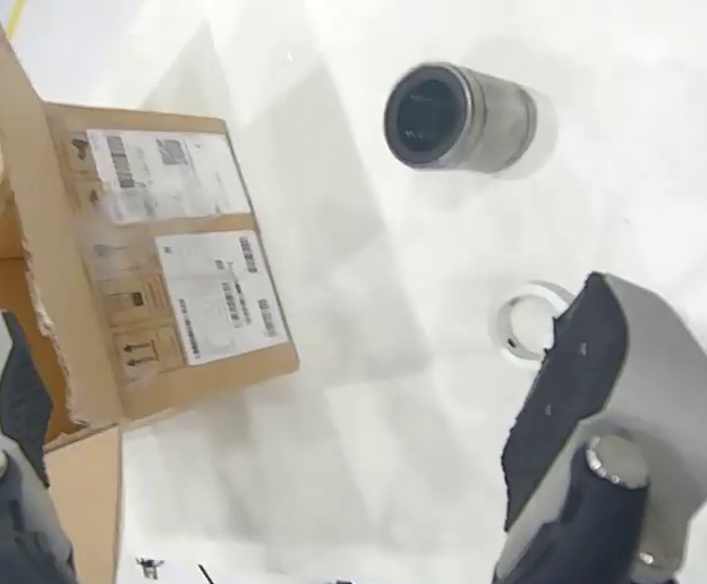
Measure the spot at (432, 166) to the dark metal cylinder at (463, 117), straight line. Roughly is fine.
Estimated: 3 cm.
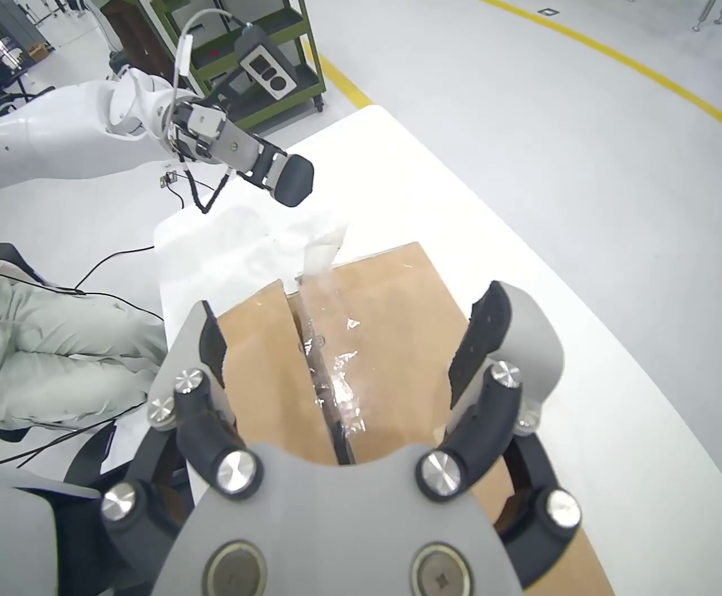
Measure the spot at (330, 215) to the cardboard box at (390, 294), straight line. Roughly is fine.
Estimated: 31 cm.
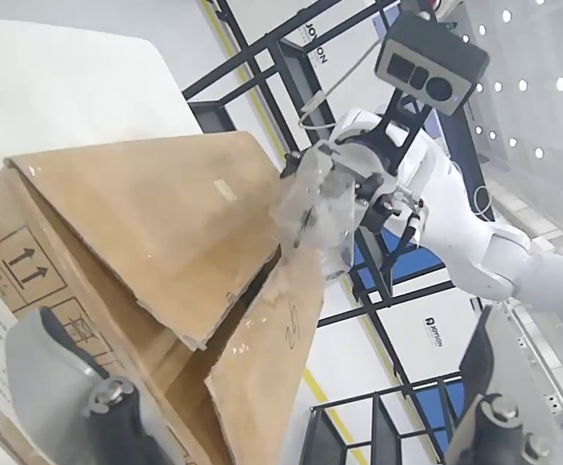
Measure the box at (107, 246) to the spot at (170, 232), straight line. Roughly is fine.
Estimated: 5 cm.
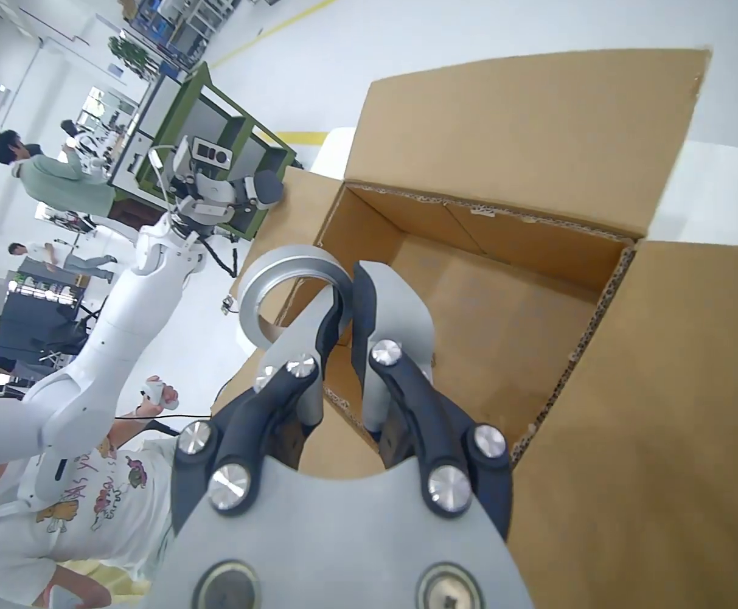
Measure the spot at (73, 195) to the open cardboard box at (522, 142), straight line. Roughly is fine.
Estimated: 257 cm.
